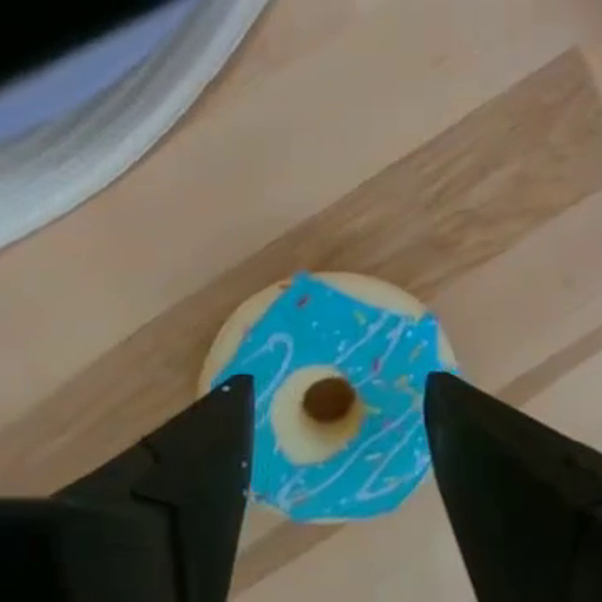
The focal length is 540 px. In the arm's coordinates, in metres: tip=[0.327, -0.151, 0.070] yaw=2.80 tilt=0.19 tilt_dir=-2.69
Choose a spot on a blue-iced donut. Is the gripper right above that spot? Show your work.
Blue-iced donut: pixel (328, 393)
Where the gripper would land: (306, 335)
Offset right in the image ≈ 0.009 m
Offset up in the image ≈ -0.021 m
Image right, in the arm's axes = (cos(yaw), sin(yaw)) = (cos(2.80), sin(2.80)) = (-0.942, 0.335)
Image up, in the arm's axes = (-sin(yaw), cos(yaw)) = (-0.335, -0.942)
Move = offset right × image right + offset up × image up = 0.009 × (-0.942, 0.335) + (-0.021) × (-0.335, -0.942) = (-0.001, 0.023) m
Goal = tip + move = (0.327, -0.151) + (-0.001, 0.023) = (0.326, -0.128) m
Distance to move = √((-0.001)² + 0.023²) = 0.023 m
Lined up (within 0.02 m)? 0.023 ≥ 0.02, so no
